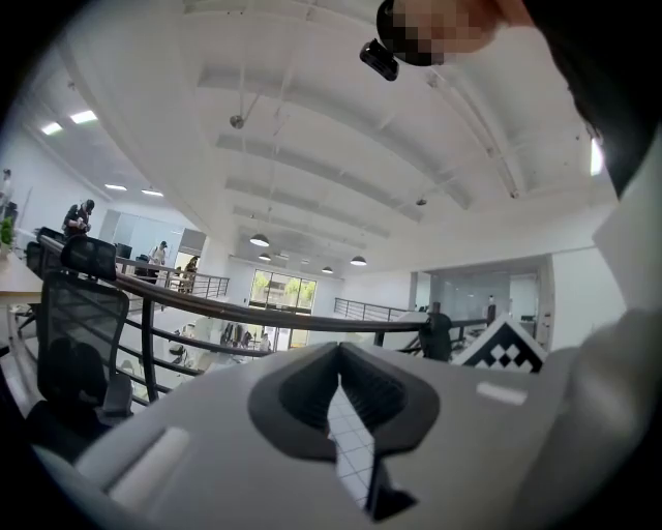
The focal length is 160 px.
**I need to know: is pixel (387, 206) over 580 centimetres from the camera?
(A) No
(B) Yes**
A

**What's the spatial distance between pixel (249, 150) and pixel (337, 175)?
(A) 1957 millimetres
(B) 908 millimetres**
A

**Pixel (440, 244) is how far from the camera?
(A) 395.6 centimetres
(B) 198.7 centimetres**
A

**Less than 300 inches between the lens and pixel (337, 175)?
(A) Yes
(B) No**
A

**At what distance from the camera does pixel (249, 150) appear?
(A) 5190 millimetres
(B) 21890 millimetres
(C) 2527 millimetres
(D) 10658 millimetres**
C

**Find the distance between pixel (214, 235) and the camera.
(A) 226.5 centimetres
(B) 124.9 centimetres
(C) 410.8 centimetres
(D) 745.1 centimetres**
C

